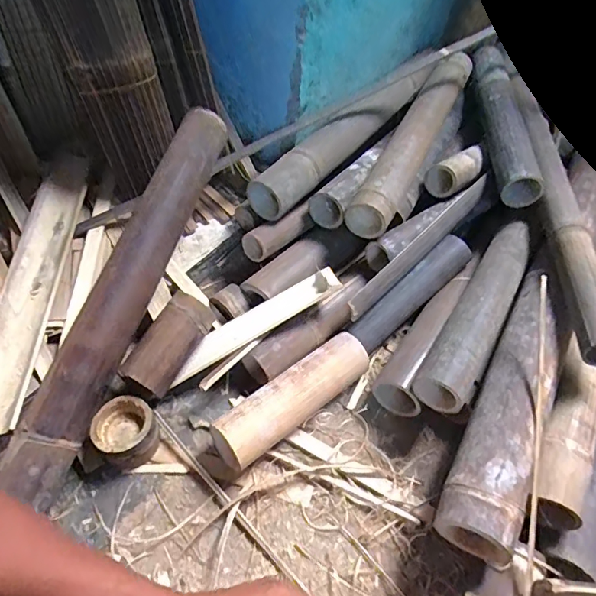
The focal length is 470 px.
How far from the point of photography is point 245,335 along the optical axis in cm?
66.9

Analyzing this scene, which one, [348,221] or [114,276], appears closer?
[114,276]

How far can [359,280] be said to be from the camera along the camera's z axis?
29.69 inches

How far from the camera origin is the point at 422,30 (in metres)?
1.000

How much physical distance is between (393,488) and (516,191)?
1.586 ft

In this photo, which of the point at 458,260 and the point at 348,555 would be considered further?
the point at 458,260

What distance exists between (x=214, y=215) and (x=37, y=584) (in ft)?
2.010

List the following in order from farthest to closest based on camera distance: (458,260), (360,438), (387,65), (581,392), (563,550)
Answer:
1. (387,65)
2. (458,260)
3. (360,438)
4. (581,392)
5. (563,550)

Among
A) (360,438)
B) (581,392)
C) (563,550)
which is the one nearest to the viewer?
(563,550)

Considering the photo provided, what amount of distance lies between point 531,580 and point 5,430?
61.7 centimetres

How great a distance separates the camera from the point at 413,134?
2.563 feet

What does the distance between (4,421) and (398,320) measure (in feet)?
1.824

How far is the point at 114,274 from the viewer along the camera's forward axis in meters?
0.610

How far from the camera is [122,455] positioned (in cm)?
57.6

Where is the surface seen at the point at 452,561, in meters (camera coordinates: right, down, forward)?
(0.190, 0.323, 0.572)

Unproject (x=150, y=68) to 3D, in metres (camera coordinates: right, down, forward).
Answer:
(-0.222, -0.345, 0.700)

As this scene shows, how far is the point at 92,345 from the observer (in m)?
0.588

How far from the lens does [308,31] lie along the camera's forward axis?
70.4 cm

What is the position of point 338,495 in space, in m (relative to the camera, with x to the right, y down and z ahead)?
(0.054, 0.261, 0.617)

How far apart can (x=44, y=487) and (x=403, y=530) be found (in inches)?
17.24

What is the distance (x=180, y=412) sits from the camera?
673 millimetres

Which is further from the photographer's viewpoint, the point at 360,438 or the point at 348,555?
the point at 360,438

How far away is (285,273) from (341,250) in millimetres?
120
